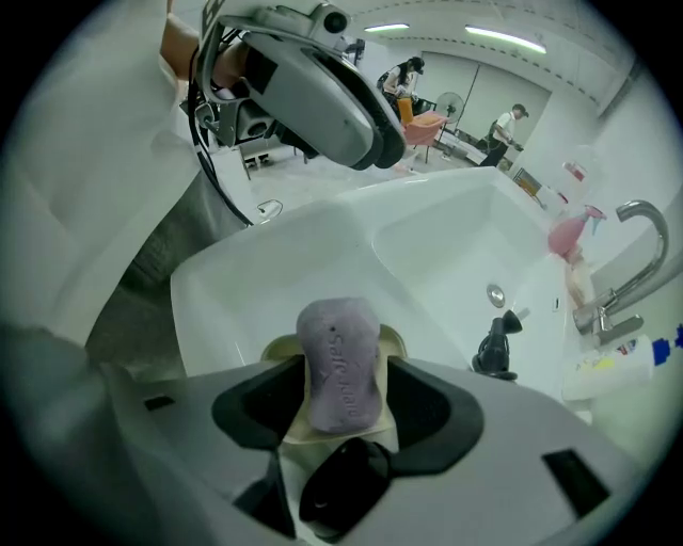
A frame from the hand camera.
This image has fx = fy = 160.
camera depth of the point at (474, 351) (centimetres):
26.8
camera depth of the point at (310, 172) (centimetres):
186.9
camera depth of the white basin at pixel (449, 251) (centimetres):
37.4
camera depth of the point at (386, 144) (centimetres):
8.0
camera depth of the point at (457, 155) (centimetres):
290.8
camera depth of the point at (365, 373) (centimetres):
8.6
